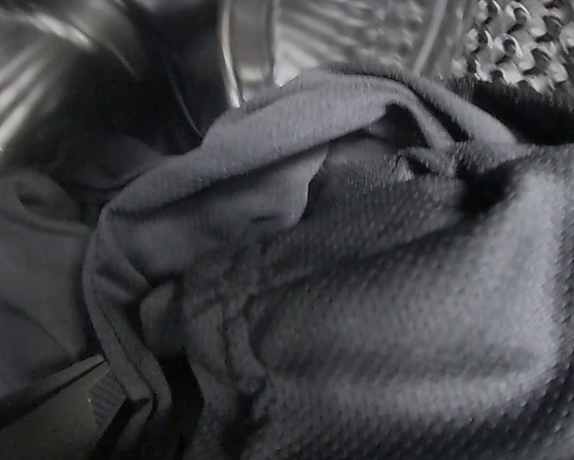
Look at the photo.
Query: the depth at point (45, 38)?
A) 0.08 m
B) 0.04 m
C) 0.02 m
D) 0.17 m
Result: D
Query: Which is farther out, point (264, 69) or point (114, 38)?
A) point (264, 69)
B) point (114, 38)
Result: A
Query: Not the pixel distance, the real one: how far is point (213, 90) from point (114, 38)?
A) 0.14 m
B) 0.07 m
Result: B
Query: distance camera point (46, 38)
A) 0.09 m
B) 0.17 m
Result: B
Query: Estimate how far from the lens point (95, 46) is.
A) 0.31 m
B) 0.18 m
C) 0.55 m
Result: B
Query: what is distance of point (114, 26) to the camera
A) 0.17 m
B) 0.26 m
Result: A
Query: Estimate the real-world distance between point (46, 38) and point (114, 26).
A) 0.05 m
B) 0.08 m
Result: A
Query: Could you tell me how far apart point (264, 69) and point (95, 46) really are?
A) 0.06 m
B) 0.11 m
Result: B
